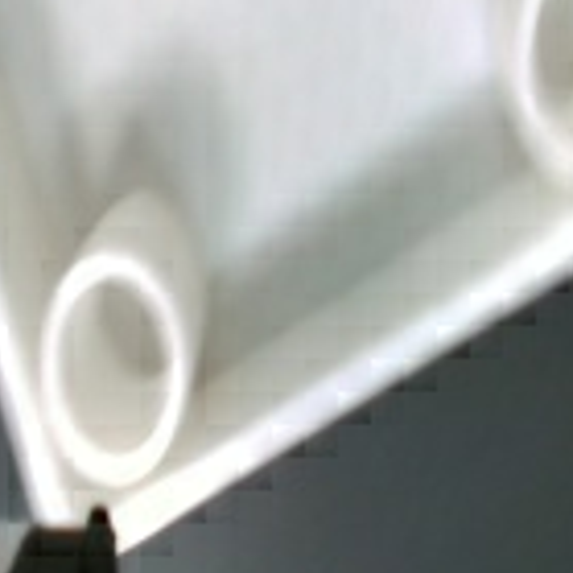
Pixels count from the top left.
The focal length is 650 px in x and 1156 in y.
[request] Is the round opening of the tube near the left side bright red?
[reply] No, its rim is white.
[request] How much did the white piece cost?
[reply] The photo can't tell me that.
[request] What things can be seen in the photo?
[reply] A white panel-like piece with a raised edge and two hollow round tubes, a dark grey surface, and a small black object at the bottom left.
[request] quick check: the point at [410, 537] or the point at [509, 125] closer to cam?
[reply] The point at [509, 125]
